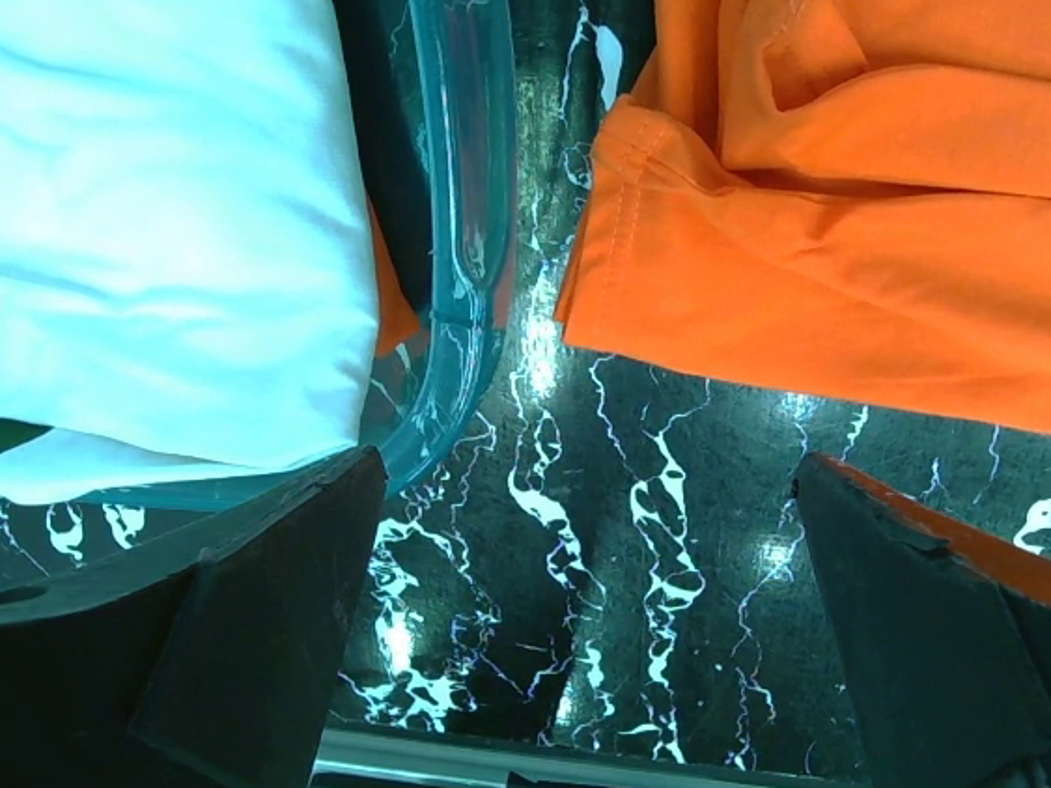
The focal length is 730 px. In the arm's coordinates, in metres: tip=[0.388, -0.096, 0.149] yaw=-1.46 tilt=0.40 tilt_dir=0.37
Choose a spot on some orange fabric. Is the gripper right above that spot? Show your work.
Orange fabric: at (893, 165)
Where the gripper would land: (632, 266)
Gap right in the image ≈ 0.083 m
Gap up in the image ≈ 0.038 m
Image right, in the arm's axes = (cos(yaw), sin(yaw)) = (cos(-1.46), sin(-1.46)) = (0.111, -0.994)
Image up, in the arm's axes = (-sin(yaw), cos(yaw)) = (0.994, 0.111)
Move = gap right * image right + gap up * image up = 0.083 * (0.111, -0.994) + 0.038 * (0.994, 0.111) = (0.047, -0.078) m
Goal = tip + move = (0.388, -0.096) + (0.047, -0.078) = (0.435, -0.174) m
Length of the move = sqrt(0.047^2 + (-0.078)^2) = 0.091 m
Lined up (within 0.02 m)? 0.091 >= 0.02, so no
